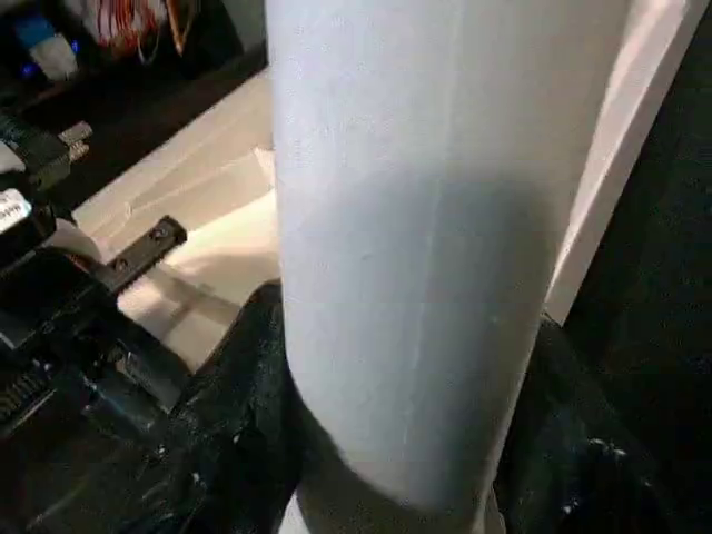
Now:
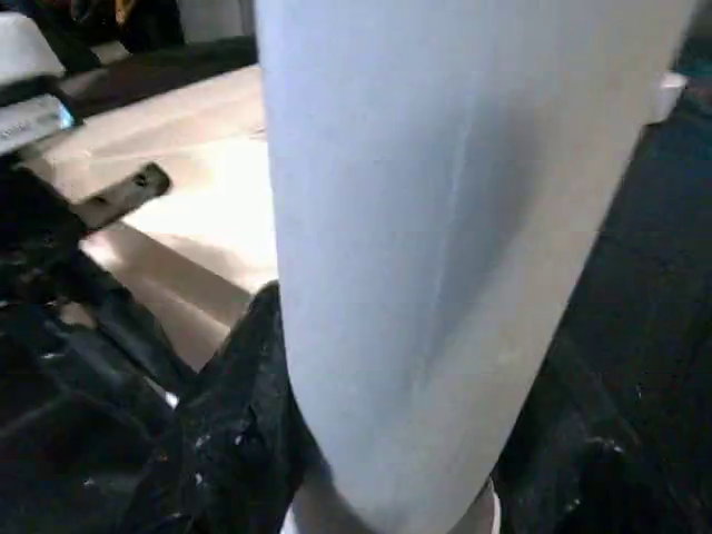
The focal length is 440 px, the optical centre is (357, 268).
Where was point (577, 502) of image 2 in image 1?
on the gripper
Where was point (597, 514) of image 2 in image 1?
on the gripper
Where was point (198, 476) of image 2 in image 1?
on the gripper
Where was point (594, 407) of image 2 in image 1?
on the gripper
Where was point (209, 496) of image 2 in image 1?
on the gripper
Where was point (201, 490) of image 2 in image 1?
on the gripper
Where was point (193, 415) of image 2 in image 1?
on the gripper
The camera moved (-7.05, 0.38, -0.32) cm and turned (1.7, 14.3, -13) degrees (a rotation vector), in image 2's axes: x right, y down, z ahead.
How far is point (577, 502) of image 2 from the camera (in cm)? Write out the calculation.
In image 1: it moves with the camera, so can't triangulate
Depth ~ 6.3 cm
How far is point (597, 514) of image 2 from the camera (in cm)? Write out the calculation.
In image 1: it moves with the camera, so can't triangulate
Depth ~ 6.0 cm
